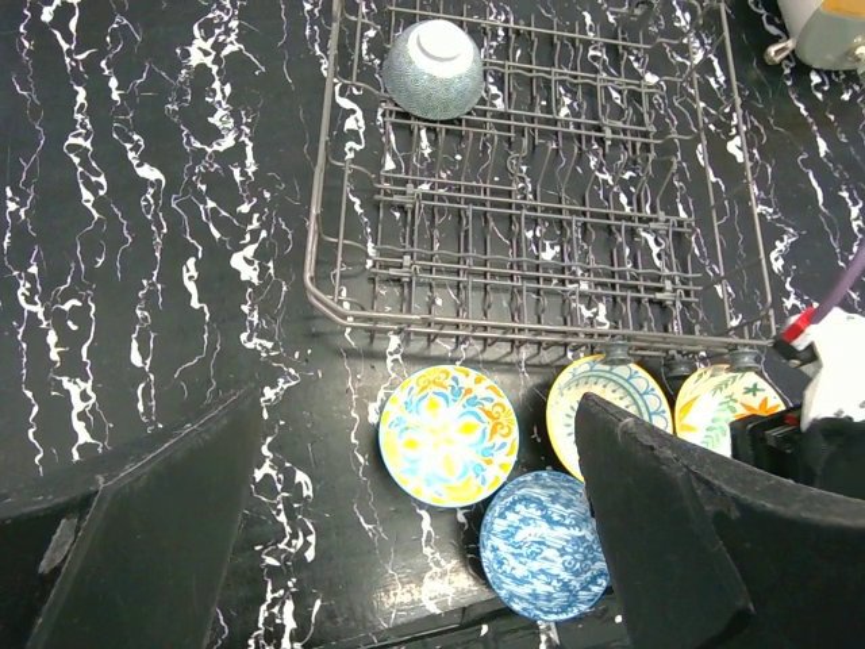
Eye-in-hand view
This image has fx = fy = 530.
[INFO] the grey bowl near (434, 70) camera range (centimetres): 55.0
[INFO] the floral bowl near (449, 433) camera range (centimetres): 49.8
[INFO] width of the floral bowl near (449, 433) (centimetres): 12.0
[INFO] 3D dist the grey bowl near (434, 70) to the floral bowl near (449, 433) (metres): 0.371
